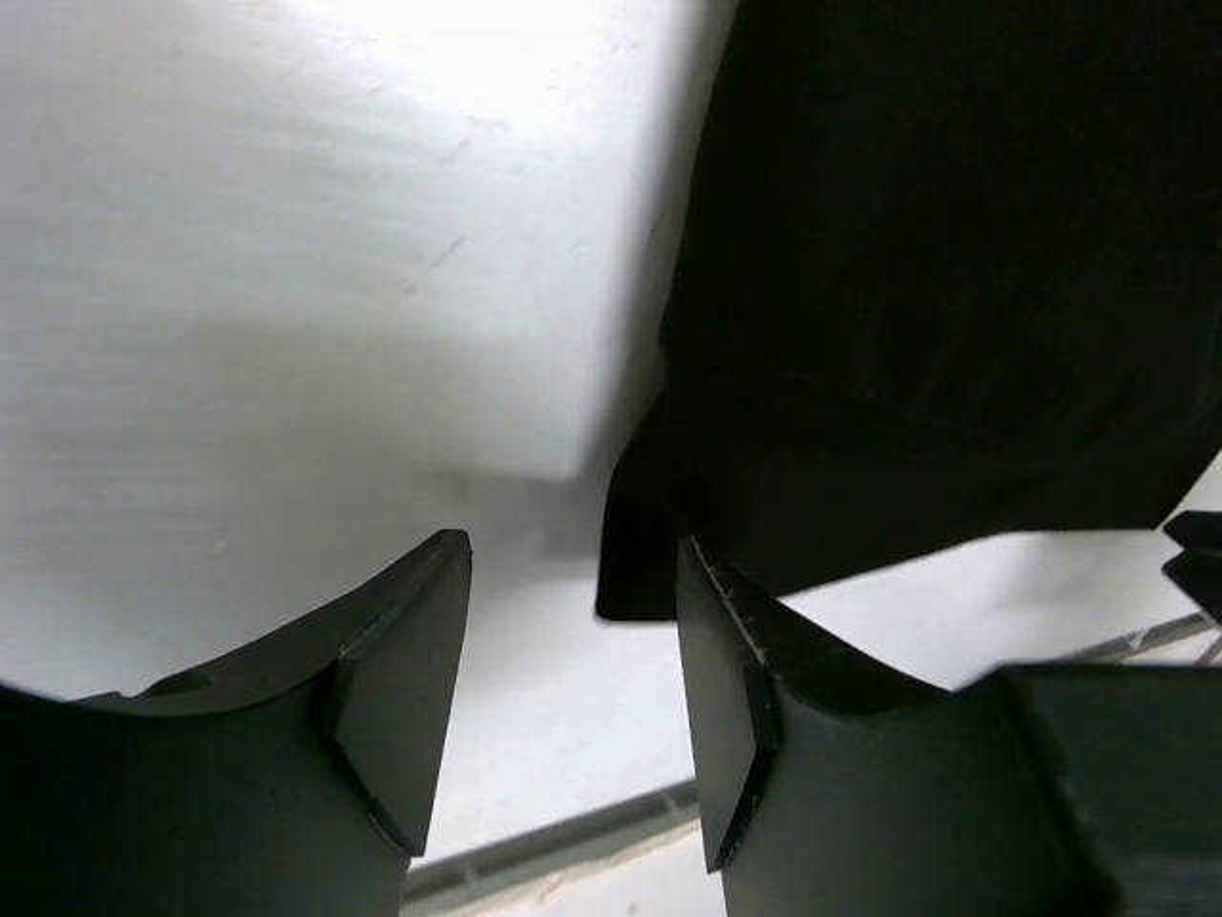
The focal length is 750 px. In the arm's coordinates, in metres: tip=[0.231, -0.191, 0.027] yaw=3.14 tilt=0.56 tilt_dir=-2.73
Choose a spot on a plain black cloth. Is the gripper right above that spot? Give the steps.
Plain black cloth: pixel (936, 285)
Spot straight below the gripper: (530, 499)
Error right in the image ≈ 0.103 m
Error up in the image ≈ 0.029 m
Image right, in the arm's axes = (cos(yaw), sin(yaw)) = (cos(3.14), sin(3.14)) = (-1.000, 0.002)
Image up, in the arm's axes = (-sin(yaw), cos(yaw)) = (-0.002, -1.000)
Move = error right × image right + error up × image up = 0.103 × (-1.000, 0.002) + 0.029 × (-0.002, -1.000) = (-0.103, -0.029) m
Goal = tip + move = (0.231, -0.191) + (-0.103, -0.029) = (0.128, -0.220) m
Length of the move = √((-0.103)² + (-0.029)²) = 0.107 m
Lined up (within 0.02 m)? 0.107 ≥ 0.02, so no
